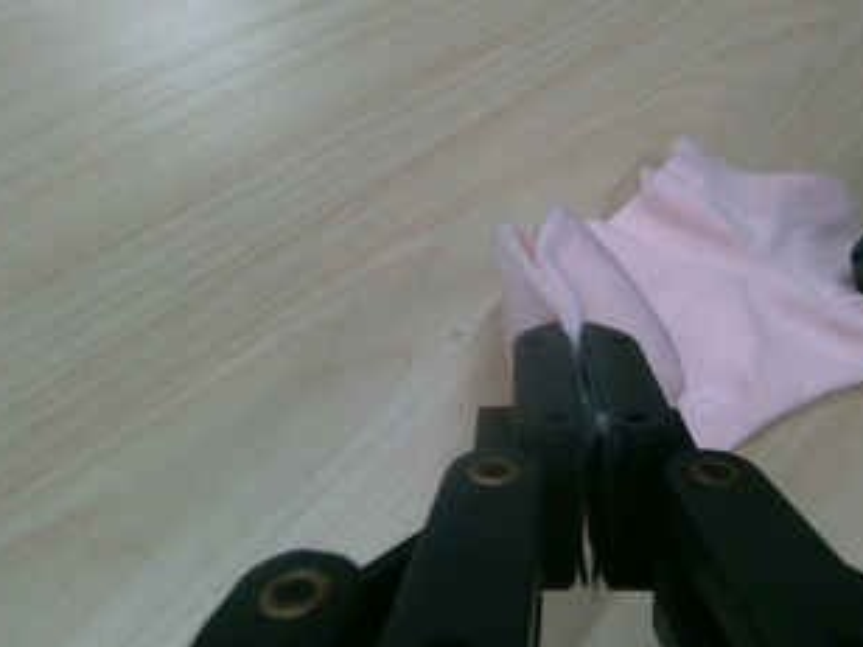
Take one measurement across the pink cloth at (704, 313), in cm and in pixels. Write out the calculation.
True size ≈ 8.2 cm
Edge pixels: (644, 190), (760, 426)
Apparent size = sqrt((760 - 644)^2 + (426 - 190)^2) = 263 px
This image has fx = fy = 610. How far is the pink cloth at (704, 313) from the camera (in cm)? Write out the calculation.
Distance from the camera = focal length * true size / apparent size = 610 * 8.2 / 263 = 19.0 cm
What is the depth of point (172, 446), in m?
0.156
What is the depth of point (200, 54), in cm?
20.9
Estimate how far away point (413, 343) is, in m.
0.177
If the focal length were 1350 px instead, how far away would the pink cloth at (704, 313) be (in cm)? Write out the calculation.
Distance from the camera = focal length * true size / apparent size = 1350 * 8.2 / 263 = 42.1 cm
